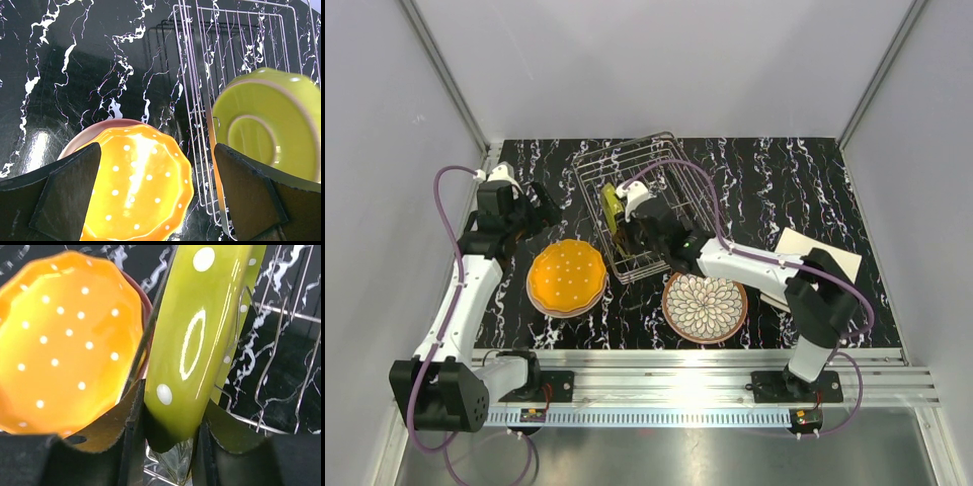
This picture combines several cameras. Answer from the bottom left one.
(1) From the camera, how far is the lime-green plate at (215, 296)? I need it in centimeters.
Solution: 7.4 cm
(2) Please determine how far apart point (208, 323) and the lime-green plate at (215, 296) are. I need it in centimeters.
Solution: 0.7 cm
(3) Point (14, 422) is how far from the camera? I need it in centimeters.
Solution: 29.1 cm
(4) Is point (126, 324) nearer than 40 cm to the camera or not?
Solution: Yes
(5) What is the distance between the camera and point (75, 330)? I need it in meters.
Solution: 0.293 m
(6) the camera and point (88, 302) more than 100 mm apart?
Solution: Yes
